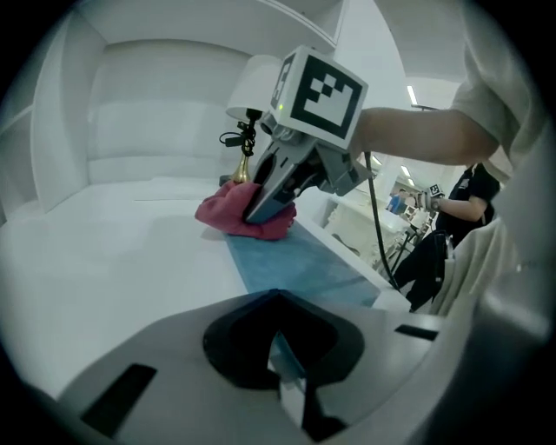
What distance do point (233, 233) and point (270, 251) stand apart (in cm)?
5.6

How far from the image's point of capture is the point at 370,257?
0.62m

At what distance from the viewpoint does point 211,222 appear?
148 millimetres

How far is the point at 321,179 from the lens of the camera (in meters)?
0.15

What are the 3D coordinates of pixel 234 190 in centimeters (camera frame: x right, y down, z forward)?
(-4.8, -4.0, 14.4)

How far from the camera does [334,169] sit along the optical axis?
0.11m

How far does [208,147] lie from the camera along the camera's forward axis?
1.305 feet

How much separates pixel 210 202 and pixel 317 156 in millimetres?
123

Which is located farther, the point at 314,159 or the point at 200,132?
the point at 200,132

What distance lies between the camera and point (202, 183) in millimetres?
357

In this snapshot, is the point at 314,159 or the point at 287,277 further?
the point at 287,277

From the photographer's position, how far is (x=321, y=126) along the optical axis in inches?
3.15

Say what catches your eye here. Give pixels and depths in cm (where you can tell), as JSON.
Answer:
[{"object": "crumpled red cloth", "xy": [244, 218], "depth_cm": 16.6}, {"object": "white shade", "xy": [256, 88]}, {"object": "notebook", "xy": [295, 270], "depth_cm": 15.5}]

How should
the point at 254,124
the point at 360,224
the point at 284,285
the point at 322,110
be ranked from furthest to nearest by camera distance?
the point at 360,224
the point at 254,124
the point at 284,285
the point at 322,110

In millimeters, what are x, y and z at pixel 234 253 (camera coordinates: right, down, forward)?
(-53, 35, 157)

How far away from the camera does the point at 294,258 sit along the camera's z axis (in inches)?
6.80

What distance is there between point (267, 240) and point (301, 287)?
85 millimetres

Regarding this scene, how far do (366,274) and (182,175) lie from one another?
1.878 feet
